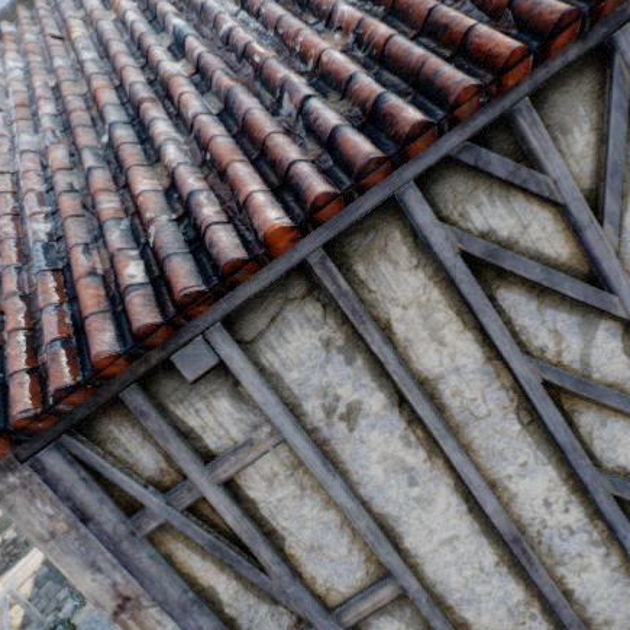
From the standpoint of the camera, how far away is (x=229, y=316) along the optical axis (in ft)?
5.84

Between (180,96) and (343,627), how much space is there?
252cm

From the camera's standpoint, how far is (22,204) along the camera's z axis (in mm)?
2512

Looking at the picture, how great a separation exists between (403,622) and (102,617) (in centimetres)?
744

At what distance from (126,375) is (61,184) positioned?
1146 millimetres

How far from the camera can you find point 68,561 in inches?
74.2

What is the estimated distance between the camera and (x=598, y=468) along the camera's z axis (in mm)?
1913

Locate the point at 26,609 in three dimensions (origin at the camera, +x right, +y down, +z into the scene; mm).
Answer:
(-5102, 5225, 7905)

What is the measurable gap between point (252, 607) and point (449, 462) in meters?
1.07

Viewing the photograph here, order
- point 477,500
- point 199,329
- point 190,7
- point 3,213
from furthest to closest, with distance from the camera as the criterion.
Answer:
point 190,7 > point 3,213 > point 477,500 > point 199,329

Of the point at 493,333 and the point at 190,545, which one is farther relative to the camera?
the point at 190,545

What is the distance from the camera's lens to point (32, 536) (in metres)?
1.86

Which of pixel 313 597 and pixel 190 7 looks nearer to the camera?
pixel 313 597

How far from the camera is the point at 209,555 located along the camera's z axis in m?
1.92

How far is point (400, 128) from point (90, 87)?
6.90ft

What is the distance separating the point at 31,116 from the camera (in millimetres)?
3030

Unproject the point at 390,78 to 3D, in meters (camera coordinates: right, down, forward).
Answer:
(0.28, -0.86, 1.76)

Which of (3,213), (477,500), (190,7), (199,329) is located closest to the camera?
(199,329)

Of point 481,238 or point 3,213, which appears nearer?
point 481,238

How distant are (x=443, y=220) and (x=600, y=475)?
1248 millimetres

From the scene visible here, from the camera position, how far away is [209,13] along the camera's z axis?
2544 mm

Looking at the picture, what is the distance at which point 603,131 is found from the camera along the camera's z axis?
1728 millimetres

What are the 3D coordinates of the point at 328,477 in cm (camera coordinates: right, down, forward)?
(5, 67, 185)
